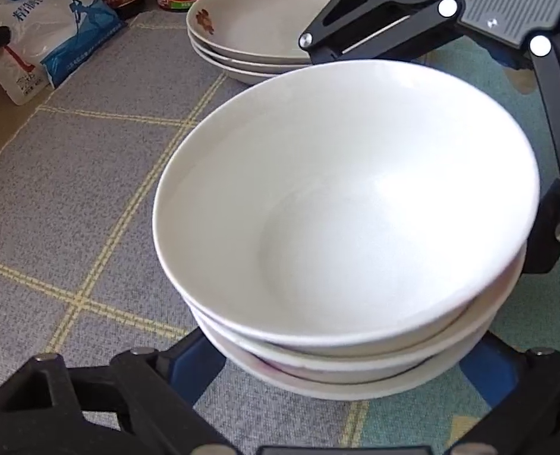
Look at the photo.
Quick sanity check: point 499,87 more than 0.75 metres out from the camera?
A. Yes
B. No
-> B
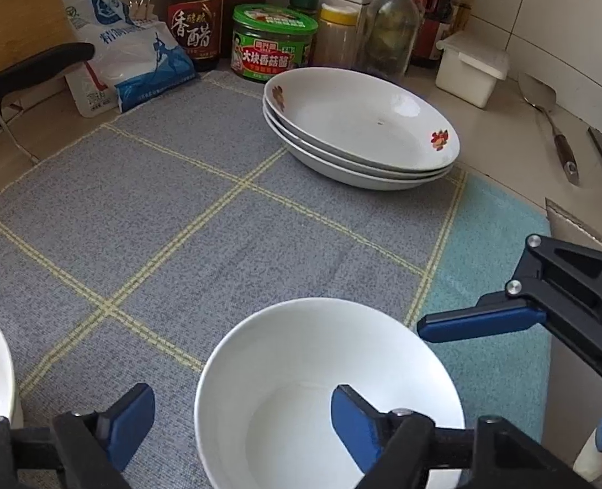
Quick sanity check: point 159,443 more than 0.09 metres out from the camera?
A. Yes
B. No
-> A
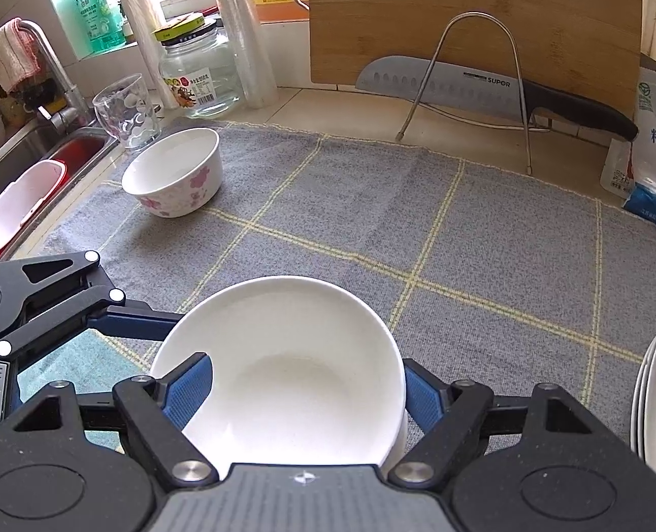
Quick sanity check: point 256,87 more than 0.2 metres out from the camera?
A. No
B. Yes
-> B
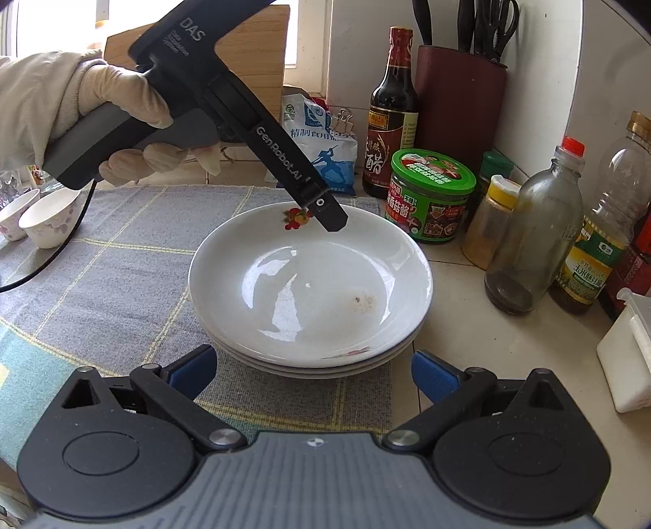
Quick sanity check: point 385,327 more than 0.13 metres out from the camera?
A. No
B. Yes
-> B
